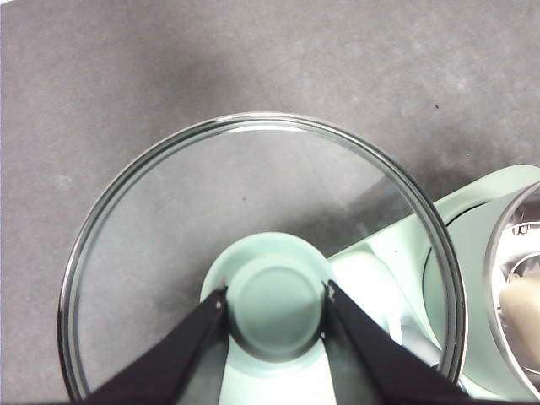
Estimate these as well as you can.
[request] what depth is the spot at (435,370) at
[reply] 7.4 cm
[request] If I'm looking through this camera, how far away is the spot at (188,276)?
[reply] 35.0 cm
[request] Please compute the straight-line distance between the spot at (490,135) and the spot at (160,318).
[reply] 37.2 cm
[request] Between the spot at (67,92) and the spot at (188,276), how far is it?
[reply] 21.7 cm
